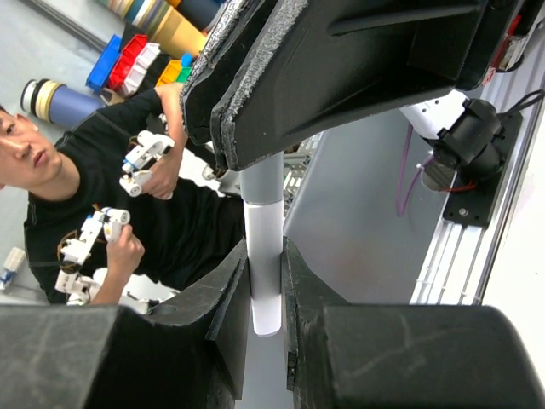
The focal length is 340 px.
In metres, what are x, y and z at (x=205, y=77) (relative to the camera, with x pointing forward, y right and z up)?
(0.074, -0.016, 0.028)

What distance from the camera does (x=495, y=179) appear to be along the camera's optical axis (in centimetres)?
50.4

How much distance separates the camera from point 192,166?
1.238m

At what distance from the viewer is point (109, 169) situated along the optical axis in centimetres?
92.5

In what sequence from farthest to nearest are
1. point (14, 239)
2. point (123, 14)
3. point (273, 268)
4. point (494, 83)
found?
point (123, 14) → point (14, 239) → point (494, 83) → point (273, 268)

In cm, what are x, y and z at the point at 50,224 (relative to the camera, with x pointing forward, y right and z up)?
(91.7, -63.2, -6.0)

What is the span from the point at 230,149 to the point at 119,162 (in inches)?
38.26

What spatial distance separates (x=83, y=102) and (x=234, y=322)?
7.220 feet

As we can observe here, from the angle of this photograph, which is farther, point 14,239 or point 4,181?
point 14,239

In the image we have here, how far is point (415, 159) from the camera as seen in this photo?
0.648m

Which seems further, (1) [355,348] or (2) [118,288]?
(2) [118,288]

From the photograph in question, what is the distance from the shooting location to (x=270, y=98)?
7.0 centimetres

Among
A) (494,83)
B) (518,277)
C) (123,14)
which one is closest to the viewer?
(518,277)

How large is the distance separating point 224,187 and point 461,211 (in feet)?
2.617

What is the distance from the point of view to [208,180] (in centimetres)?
112.1

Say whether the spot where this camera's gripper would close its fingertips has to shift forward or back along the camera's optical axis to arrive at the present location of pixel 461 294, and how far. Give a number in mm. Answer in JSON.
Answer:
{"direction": "forward", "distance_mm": 327}

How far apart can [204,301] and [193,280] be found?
107.4cm

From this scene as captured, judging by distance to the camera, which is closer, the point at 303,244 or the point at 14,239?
the point at 303,244

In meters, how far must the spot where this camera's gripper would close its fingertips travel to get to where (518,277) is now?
0.440

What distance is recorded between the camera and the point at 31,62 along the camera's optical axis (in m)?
1.919

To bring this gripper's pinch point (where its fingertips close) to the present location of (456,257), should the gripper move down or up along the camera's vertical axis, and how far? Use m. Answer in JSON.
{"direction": "down", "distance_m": 0.065}

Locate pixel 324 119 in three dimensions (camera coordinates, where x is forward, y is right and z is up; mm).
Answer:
(86, 12, 21)

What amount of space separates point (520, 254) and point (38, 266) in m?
1.068

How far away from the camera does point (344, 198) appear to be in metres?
0.752

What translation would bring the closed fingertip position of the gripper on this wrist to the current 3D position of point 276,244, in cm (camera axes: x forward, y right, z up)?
(-2.7, 0.4, 0.3)

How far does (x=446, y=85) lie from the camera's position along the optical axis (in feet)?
0.328

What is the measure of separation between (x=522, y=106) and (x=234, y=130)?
0.620m
